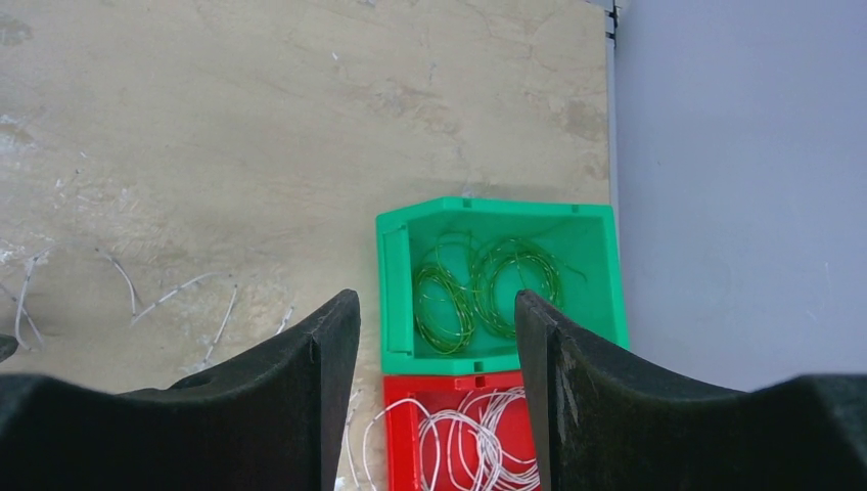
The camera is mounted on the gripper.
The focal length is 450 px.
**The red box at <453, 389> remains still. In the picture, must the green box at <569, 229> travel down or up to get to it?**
Down.

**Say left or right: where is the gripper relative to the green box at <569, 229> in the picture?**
Left.

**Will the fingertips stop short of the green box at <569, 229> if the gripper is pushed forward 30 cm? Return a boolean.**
False

